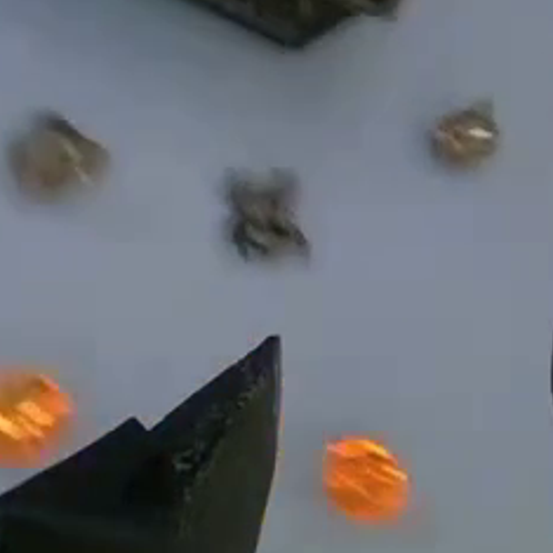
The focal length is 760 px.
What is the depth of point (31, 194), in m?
0.21
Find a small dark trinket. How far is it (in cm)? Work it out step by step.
Position in the image: (267, 236)
Edge pixels: (265, 178), (270, 257)
Size in pixels = √((270 − 265)² + (257 − 178)²) = 79 px
Physical size ≈ 2.5 cm
Distance from the camera = focal length × physical size / size in pixels = 760 × 2.5 / 79 = 24.1 cm
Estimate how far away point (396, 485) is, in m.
0.22
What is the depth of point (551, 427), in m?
0.25
